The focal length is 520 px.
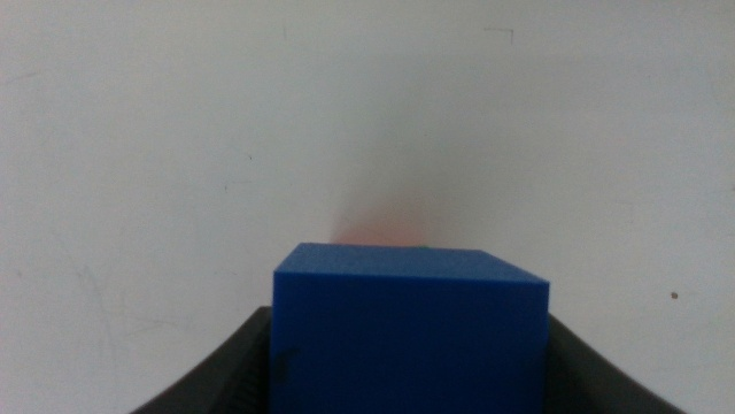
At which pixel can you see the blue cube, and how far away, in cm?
[408, 328], 9.6 cm

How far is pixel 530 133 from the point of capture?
258mm

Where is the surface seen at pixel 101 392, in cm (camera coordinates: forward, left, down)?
(24.7, 12.2, 8.7)

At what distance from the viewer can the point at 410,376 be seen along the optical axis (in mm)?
96

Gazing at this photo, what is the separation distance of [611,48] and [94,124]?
0.26 meters

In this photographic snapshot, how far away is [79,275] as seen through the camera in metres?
0.25

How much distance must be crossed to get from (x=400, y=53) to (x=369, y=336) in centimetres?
19.5

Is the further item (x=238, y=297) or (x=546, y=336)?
(x=238, y=297)

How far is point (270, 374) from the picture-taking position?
96 mm

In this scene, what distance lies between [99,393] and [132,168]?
0.11 meters

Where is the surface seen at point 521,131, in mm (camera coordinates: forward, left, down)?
(258, -80, -39)

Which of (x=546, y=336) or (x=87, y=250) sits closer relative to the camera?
(x=546, y=336)

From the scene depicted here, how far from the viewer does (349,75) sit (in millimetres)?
260

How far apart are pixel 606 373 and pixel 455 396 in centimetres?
2.6

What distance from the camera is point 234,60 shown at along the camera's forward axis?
260 millimetres

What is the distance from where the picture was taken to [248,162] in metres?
0.26

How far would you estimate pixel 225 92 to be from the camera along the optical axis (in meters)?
0.26
